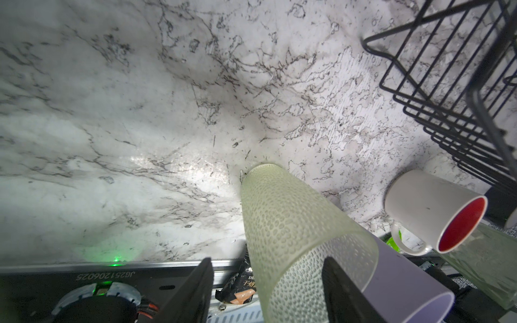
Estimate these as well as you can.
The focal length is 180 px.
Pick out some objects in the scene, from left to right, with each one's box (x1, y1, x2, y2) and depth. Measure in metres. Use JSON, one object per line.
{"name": "black snack packet", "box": [215, 248, 256, 305], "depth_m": 0.221}
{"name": "white mug", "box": [385, 170, 488, 256], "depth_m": 0.219}

